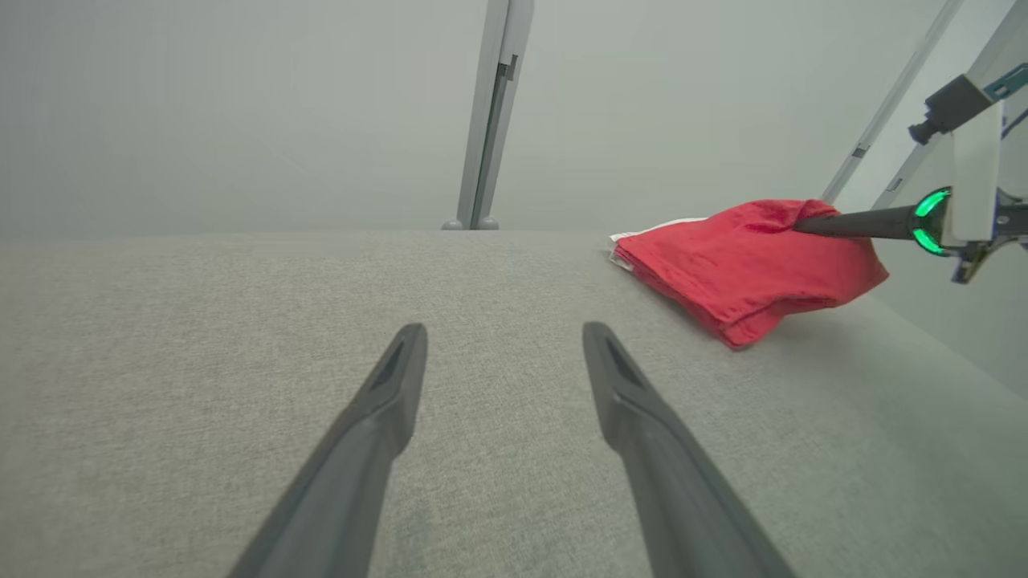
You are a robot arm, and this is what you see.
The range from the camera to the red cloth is 31.0 centimeters.
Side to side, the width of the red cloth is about 16.0 centimeters.
